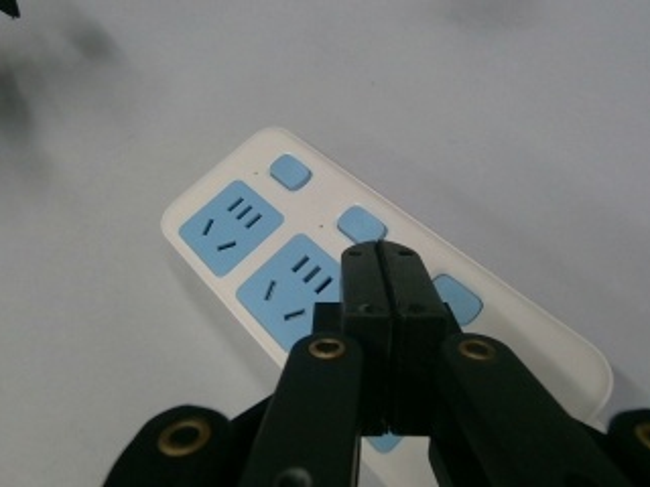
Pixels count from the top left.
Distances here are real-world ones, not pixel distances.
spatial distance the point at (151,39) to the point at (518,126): 25.8 centimetres.
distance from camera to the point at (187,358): 18.6 centimetres.
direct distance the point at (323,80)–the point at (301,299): 14.8 centimetres.
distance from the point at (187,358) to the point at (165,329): 1.9 centimetres.
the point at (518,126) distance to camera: 20.2 centimetres.
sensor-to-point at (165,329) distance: 19.5 centimetres.
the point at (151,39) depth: 31.5 centimetres.
